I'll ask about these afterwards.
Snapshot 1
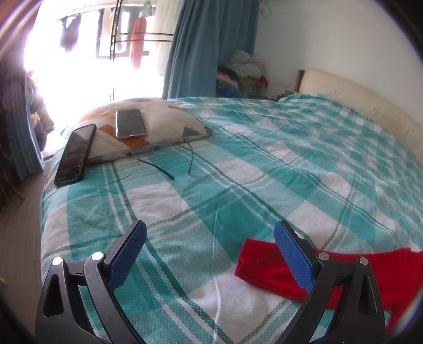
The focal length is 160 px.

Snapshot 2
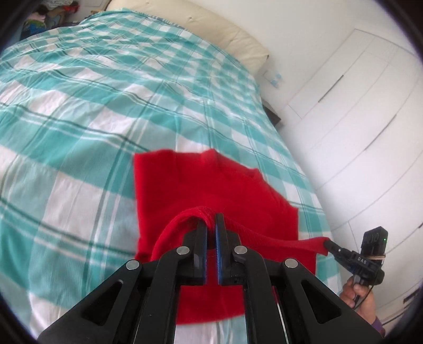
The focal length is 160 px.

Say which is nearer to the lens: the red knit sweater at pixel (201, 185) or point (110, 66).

The red knit sweater at pixel (201, 185)

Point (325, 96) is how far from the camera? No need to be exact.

Roughly 127cm

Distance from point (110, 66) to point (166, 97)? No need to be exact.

Roughly 25cm

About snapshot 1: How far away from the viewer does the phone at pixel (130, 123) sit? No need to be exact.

Roughly 37cm

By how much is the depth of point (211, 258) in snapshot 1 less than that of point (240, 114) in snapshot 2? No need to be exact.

51cm

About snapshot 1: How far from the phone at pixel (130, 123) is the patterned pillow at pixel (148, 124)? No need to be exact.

Roughly 5cm

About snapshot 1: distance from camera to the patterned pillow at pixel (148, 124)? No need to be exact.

Roughly 38cm

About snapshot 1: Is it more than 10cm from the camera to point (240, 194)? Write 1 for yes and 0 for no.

1

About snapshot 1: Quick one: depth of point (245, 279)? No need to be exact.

Roughly 14cm

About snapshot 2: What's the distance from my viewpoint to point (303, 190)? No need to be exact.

Roughly 54cm

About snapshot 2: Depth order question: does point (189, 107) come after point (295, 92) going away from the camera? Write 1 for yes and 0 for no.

0

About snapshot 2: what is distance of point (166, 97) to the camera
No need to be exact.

Roughly 42cm

